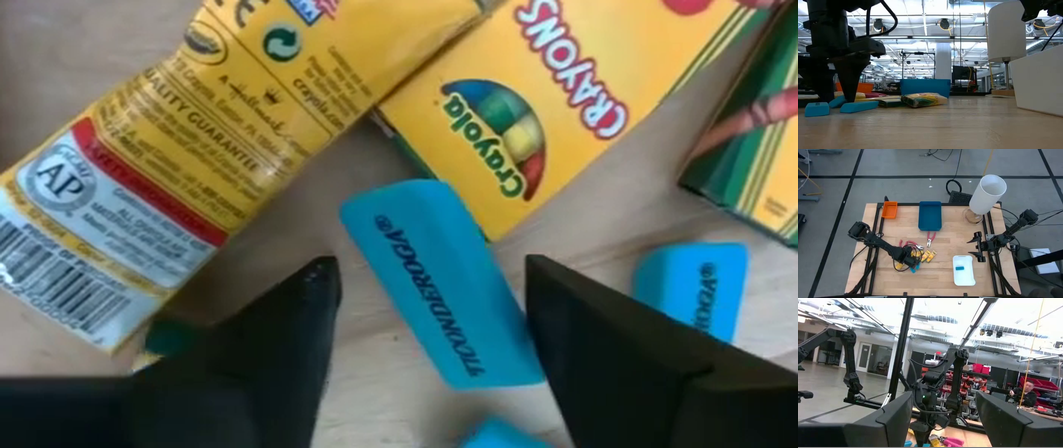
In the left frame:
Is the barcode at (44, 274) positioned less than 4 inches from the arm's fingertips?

yes

